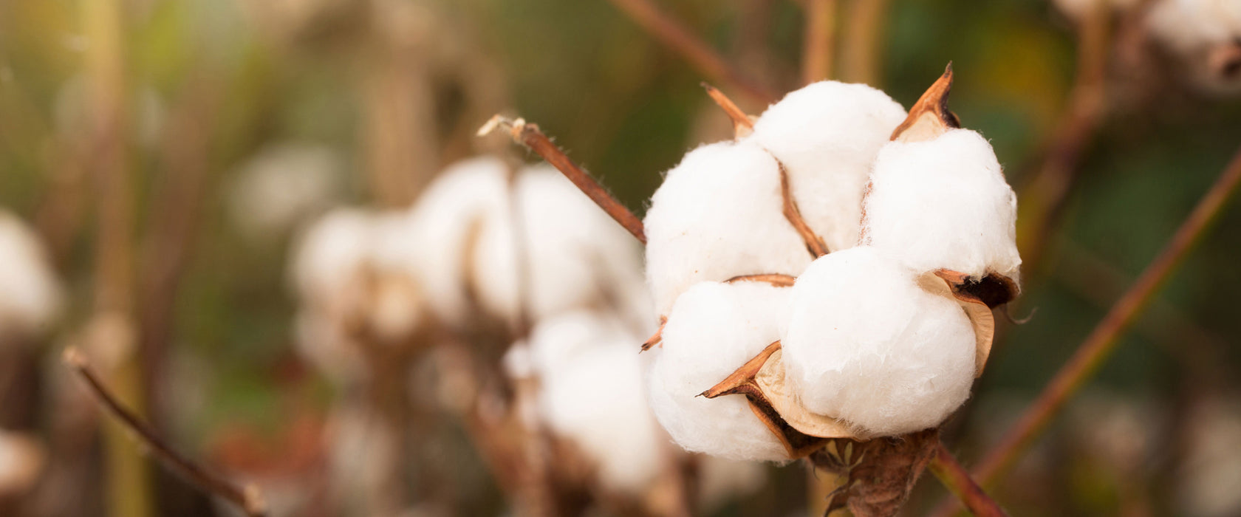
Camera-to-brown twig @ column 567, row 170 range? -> 236 millimetres
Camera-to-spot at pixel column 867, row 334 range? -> 222 millimetres
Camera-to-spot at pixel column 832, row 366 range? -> 221 millimetres
